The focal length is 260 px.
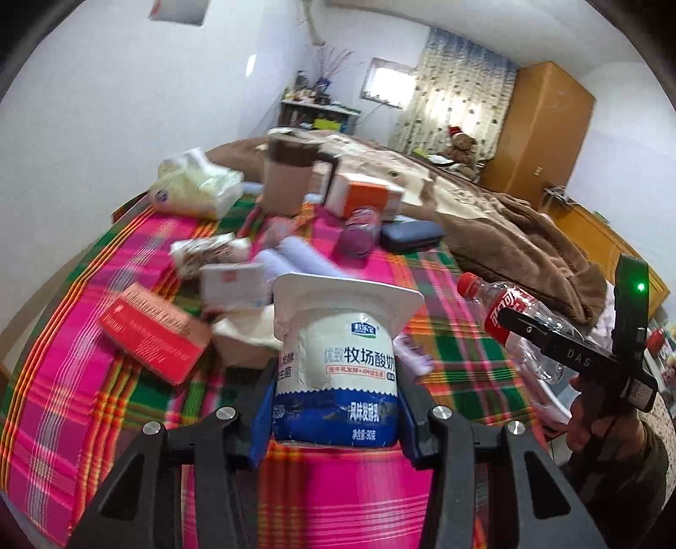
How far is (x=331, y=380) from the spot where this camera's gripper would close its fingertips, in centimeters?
4.3

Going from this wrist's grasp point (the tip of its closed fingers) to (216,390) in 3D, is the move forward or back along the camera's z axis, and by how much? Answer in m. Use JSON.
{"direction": "forward", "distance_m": 0.048}

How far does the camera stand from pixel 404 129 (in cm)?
215.0

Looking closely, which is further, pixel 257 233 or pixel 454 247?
pixel 454 247

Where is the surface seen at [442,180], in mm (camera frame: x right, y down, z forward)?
(640, -698, 1360)

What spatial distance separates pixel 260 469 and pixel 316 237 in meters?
0.31

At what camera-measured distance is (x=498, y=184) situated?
1798 mm

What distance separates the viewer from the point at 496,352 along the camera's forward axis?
28.2 centimetres

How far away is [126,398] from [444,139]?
113.41 inches

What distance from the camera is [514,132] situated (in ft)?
5.03

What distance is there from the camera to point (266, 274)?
190 millimetres

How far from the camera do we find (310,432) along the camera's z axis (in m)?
0.08

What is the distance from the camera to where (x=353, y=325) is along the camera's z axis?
10.1 centimetres

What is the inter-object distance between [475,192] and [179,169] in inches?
70.02

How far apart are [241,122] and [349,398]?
2127 millimetres

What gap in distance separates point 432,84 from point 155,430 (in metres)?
2.91

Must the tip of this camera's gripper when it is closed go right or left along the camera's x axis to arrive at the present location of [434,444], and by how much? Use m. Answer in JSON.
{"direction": "right", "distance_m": 0.030}

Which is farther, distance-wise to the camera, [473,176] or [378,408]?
[473,176]

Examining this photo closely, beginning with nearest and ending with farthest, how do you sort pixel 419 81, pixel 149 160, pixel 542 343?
pixel 542 343 → pixel 149 160 → pixel 419 81

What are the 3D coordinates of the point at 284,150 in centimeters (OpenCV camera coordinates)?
(-7.2, -20.6, 32.2)

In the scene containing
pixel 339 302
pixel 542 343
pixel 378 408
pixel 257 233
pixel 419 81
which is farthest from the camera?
pixel 419 81

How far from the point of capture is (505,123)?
5.637 feet

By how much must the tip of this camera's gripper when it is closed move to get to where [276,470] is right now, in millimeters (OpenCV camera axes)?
(-40, 83, 14)

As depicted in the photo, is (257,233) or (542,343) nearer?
(542,343)

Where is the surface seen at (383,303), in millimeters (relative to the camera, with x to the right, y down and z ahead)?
(21, 3, 112)

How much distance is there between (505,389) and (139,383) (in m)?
0.37

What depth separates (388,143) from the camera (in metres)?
2.34
